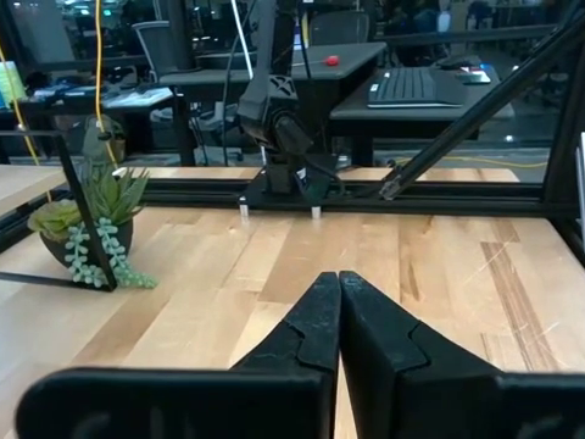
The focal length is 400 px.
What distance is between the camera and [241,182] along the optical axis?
0.649 meters

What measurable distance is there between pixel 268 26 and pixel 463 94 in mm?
524

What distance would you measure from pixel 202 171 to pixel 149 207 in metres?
0.162

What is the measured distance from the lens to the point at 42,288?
0.452 metres

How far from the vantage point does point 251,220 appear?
57.1 centimetres

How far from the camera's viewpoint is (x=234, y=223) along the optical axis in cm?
56.3

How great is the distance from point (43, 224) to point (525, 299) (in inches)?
20.13

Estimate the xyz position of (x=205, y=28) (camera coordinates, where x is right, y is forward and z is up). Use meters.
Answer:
(-0.219, 0.986, 0.478)

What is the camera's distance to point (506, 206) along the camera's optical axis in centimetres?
51.9

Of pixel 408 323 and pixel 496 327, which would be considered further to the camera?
pixel 496 327

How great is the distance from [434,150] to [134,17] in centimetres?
346.7

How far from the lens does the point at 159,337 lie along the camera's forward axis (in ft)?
1.209

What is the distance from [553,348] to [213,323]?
0.298m

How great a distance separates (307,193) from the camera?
571mm

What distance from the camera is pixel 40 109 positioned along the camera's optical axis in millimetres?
1897

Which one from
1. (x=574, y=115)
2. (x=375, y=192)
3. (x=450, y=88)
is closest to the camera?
(x=574, y=115)

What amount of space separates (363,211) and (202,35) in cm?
70.2

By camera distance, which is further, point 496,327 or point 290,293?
point 290,293

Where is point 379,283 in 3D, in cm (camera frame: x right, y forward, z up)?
(9.2, 41.7, -6.8)

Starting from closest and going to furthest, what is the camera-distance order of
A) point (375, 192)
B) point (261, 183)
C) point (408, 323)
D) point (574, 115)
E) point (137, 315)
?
point (408, 323)
point (137, 315)
point (574, 115)
point (375, 192)
point (261, 183)

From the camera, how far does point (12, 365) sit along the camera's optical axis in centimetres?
34.8

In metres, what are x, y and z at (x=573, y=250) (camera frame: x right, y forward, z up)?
(0.322, 0.449, -0.036)

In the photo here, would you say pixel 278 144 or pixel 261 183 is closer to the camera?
pixel 278 144
